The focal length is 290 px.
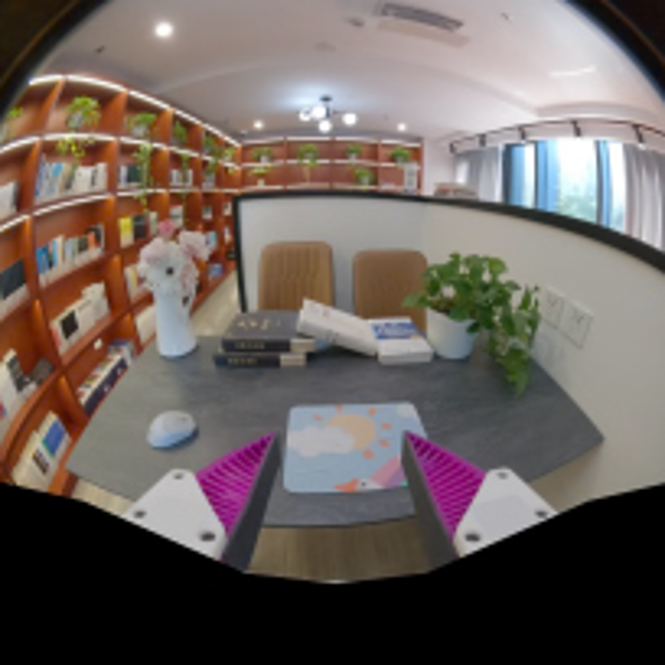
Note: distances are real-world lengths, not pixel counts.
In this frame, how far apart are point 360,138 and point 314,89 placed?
2.084 meters

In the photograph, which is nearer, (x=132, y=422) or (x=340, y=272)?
(x=132, y=422)

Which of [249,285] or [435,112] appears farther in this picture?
[435,112]

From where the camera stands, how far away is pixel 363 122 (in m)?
3.328

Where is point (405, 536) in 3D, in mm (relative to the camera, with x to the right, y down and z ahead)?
(288, 817, 891)

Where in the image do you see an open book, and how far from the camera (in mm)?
[369, 334], 776 mm

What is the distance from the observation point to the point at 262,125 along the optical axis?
11.189 feet

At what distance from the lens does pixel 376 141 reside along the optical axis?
395.4cm

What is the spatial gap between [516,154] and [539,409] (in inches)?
149.05

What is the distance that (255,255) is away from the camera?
1.639 m

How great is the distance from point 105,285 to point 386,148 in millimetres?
4534

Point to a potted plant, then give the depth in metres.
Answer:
(477, 301), 0.565 metres

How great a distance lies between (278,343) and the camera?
694 millimetres

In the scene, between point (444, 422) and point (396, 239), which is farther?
point (396, 239)

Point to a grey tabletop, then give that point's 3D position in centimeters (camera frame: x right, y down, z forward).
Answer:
(510, 425), at (37.1, 19.8, 48.9)

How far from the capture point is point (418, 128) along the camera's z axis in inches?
132.24

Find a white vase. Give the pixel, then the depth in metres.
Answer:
[174, 298], 0.679 metres

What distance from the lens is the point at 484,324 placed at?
0.621 m

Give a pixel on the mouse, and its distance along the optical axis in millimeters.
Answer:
(174, 428), 447 millimeters

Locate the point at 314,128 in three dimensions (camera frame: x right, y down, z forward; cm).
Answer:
(-31.3, -338.8, 385.9)

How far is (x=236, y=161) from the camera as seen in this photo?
12.959ft

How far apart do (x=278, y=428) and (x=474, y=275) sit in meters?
0.524
